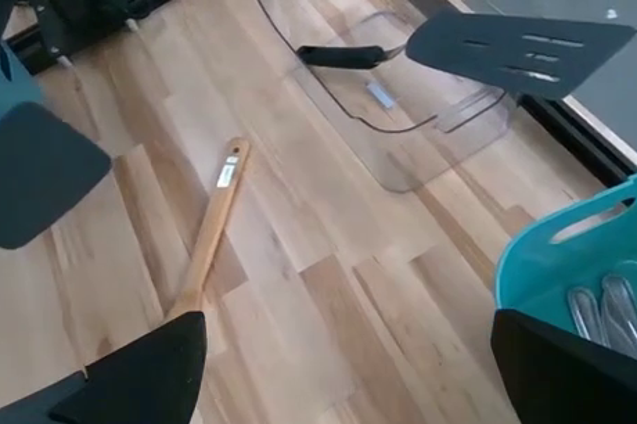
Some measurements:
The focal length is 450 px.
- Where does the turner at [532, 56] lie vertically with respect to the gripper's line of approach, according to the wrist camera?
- Up 0.073 meters
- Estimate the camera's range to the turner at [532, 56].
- Around 0.328 meters
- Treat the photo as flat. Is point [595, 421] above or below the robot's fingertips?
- Below
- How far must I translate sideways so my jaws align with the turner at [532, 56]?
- Right 0.150 meters
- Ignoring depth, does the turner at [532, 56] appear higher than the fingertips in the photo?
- Yes
